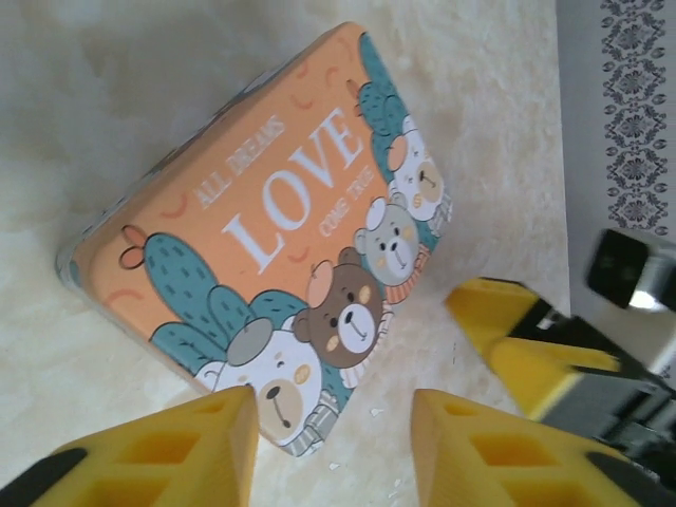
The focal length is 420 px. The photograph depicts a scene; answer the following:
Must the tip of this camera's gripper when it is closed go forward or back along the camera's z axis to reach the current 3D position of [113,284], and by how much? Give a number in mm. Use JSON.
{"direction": "forward", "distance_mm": 35}

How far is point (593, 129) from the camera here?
24.10 inches

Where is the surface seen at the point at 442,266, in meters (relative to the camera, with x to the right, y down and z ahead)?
(0.102, 0.009, 0.383)

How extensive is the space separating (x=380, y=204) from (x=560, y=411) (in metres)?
0.13

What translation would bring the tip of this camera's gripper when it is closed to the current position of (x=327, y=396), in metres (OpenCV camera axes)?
(-0.002, 0.030, 0.098)

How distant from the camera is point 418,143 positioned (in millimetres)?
235

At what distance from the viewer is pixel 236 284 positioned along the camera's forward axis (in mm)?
159

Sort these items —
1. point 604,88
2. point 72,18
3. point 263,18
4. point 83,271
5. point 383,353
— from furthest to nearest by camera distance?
point 604,88 > point 383,353 > point 263,18 > point 72,18 > point 83,271

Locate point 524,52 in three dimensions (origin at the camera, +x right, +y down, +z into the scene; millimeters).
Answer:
(234, -248, 498)

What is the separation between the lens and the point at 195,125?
223mm

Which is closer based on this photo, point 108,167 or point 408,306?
point 108,167

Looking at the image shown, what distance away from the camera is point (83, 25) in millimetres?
186

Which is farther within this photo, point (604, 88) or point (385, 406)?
point (604, 88)

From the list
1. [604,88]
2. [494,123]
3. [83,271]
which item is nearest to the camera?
[83,271]

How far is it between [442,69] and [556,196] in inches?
11.81

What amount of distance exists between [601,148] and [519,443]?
68.0cm

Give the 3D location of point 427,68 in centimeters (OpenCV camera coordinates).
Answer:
(8.4, -16.6, 36.3)

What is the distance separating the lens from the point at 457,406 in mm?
82

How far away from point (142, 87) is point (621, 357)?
0.28 metres

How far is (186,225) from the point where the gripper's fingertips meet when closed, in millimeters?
85

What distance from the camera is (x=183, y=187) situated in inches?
5.68

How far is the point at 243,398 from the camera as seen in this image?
83 millimetres

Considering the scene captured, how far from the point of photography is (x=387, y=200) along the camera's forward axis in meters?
0.22

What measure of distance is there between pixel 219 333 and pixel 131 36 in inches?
6.02

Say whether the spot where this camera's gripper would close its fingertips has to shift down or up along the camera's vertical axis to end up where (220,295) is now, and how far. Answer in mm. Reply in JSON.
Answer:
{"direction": "up", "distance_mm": 20}

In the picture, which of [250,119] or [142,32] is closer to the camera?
[250,119]

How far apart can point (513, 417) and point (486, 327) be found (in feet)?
0.71
